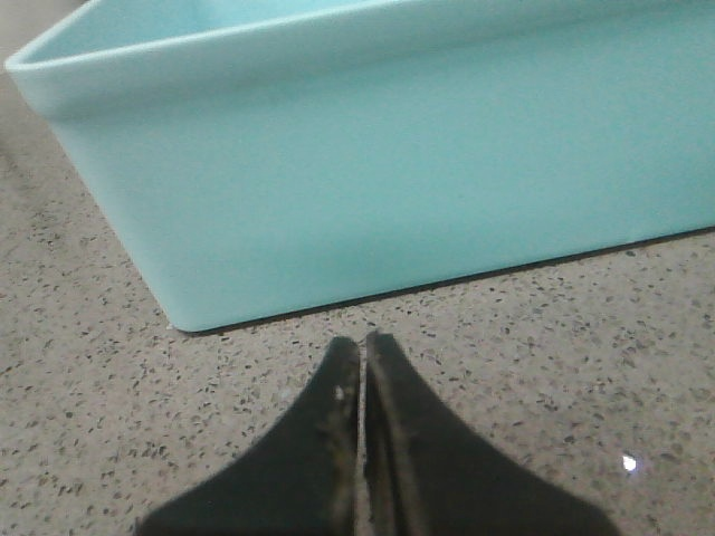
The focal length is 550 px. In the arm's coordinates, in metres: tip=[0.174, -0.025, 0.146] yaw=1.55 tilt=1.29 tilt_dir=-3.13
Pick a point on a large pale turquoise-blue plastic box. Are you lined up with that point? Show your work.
Large pale turquoise-blue plastic box: pixel (284, 156)
Spot straight below the gripper: (368, 503)
Error right in the picture ≈ -0.018 m
Error up in the picture ≈ 0.066 m
Picture right, in the arm's axes = (cos(yaw), sin(yaw)) = (cos(1.55), sin(1.55)) = (0.021, 1.000)
Picture up, in the arm's axes = (-sin(yaw), cos(yaw)) = (-1.000, 0.021)
Move = error right * picture right + error up * picture up = -0.018 * (0.021, 1.000) + 0.066 * (-1.000, 0.021) = (-0.066, -0.017) m
Goal = tip + move = (0.174, -0.025) + (-0.066, -0.017) = (0.108, -0.042) m
Length of the move = sqrt((-0.066)^2 + (-0.017)^2) = 0.068 m
Lined up (within 0.02 m)? 0.068 >= 0.02, so no
